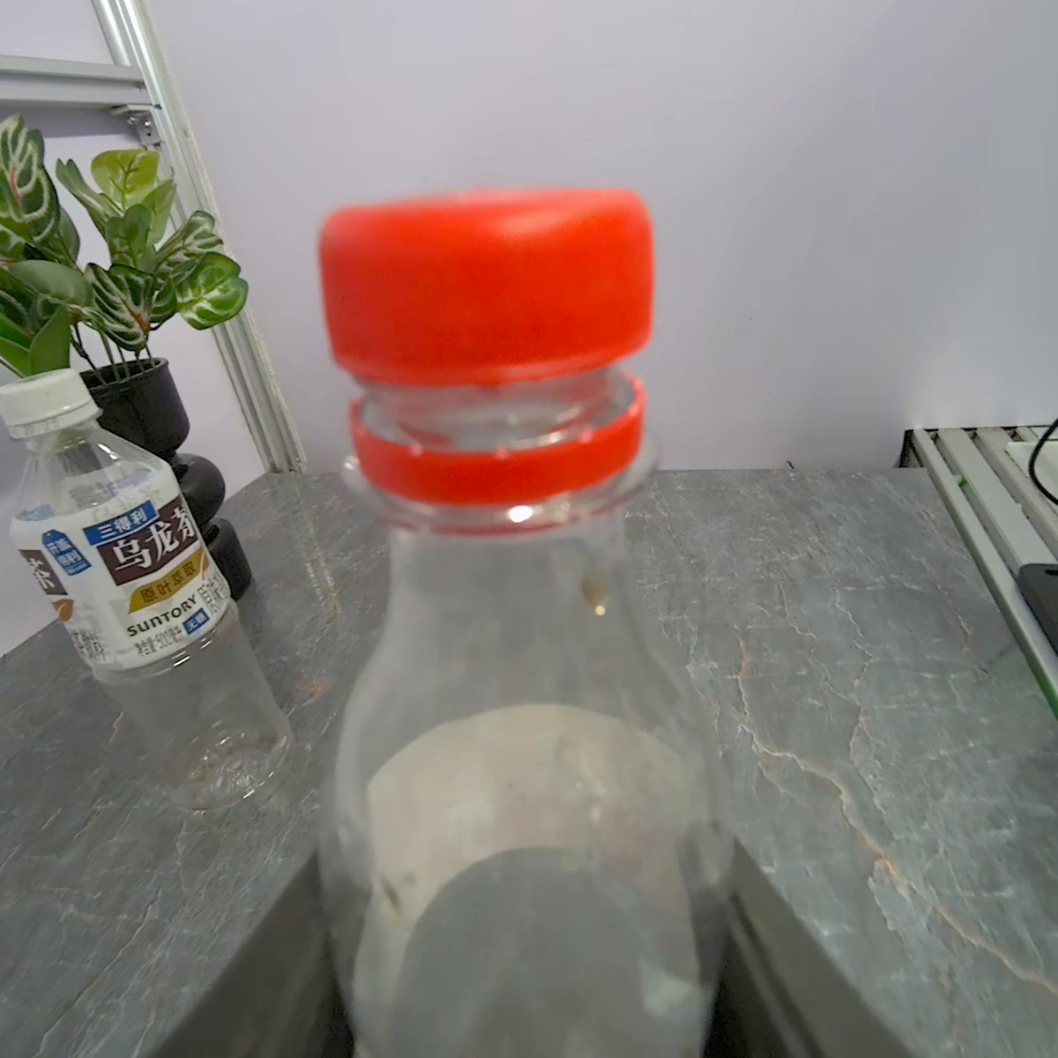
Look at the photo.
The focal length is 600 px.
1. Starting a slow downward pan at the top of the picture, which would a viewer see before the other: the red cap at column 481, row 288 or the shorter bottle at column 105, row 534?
The red cap
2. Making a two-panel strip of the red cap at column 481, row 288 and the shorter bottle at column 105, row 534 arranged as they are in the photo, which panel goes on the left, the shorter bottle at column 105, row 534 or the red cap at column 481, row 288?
The shorter bottle
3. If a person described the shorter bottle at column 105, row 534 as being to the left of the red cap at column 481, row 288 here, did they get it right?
Yes
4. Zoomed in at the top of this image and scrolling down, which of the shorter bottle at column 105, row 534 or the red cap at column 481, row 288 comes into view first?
The red cap
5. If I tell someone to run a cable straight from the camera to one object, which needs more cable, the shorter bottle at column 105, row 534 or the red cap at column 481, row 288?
The shorter bottle
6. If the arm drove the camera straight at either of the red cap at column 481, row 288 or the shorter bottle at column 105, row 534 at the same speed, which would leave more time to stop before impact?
The shorter bottle
